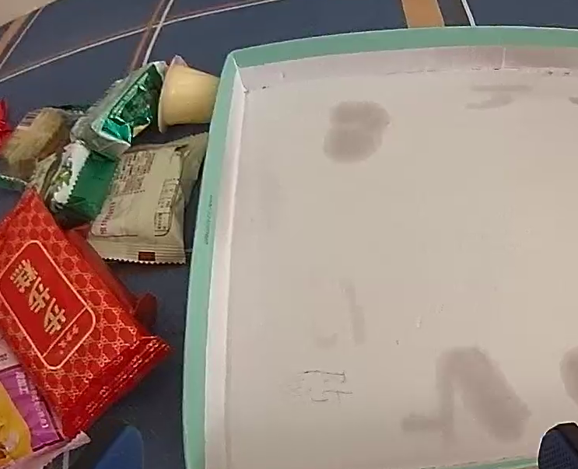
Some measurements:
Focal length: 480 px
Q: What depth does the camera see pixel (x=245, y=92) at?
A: 28.6 cm
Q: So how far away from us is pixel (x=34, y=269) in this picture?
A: 19.8 cm
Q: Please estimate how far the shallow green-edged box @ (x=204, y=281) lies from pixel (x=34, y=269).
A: 8.3 cm
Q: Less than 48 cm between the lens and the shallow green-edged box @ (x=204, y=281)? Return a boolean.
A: True
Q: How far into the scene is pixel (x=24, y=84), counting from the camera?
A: 37.3 cm
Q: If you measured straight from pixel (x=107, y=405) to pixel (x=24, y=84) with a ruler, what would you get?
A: 32.8 cm
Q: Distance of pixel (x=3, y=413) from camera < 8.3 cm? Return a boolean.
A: False
